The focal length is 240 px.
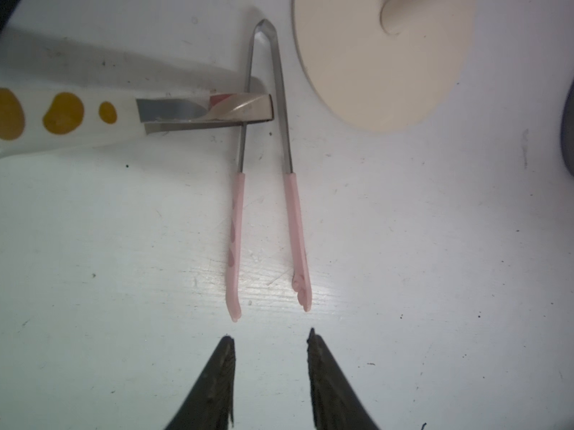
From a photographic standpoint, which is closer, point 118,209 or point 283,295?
point 118,209

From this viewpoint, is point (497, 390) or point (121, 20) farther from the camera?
point (497, 390)

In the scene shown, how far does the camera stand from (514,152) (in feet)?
0.771

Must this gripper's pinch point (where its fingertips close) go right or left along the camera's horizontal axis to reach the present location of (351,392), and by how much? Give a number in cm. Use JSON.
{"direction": "right", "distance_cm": 2.3}

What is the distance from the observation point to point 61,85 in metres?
0.128

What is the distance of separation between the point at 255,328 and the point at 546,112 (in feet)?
1.045

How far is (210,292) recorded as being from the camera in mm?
182

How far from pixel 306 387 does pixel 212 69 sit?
0.262 meters

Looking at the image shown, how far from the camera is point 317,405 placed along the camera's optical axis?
0.083 meters

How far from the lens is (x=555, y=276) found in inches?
11.74

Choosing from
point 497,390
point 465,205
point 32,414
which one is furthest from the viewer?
point 497,390

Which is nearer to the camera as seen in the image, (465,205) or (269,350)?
(269,350)

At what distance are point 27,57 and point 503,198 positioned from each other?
0.374 meters

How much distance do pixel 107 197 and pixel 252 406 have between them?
20.5 centimetres

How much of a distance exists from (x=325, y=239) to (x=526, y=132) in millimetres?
210

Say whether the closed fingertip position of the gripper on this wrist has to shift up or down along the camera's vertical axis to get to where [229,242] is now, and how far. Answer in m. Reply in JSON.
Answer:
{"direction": "up", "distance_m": 0.030}

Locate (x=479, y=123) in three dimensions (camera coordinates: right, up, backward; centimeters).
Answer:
(16.3, 7.3, -21.6)

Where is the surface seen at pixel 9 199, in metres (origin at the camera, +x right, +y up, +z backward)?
(-0.163, 0.009, -0.132)

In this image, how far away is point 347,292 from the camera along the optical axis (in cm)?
21.9

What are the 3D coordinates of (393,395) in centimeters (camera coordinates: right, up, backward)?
(11.4, -18.3, -27.0)

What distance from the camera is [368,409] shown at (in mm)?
264

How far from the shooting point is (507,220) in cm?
25.4

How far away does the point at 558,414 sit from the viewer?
38.3cm

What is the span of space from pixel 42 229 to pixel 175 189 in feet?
0.269

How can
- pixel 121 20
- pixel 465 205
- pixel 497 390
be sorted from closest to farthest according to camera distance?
pixel 121 20 → pixel 465 205 → pixel 497 390

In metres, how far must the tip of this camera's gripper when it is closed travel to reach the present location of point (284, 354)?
0.138

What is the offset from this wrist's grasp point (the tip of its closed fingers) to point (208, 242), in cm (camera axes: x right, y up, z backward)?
(-5.2, 3.0, -7.7)
